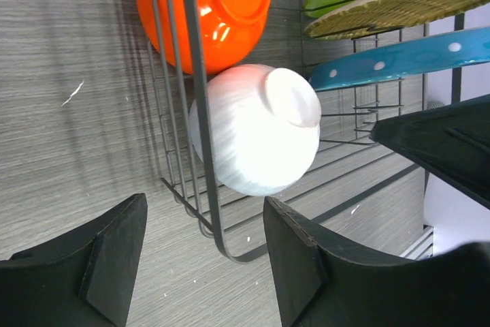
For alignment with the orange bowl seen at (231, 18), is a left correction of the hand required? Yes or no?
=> no
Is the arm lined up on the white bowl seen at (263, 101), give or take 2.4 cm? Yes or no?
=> no
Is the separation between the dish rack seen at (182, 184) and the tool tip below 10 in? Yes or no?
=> yes
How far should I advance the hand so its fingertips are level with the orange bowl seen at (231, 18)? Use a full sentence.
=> For the fingertips to be even with the orange bowl seen at (231, 18), the arm must advance 12.7 cm.
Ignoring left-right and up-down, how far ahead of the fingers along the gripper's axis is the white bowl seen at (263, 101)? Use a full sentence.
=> The white bowl seen at (263, 101) lies ahead of the gripper tips, along the gripper axis, by 9.2 cm.
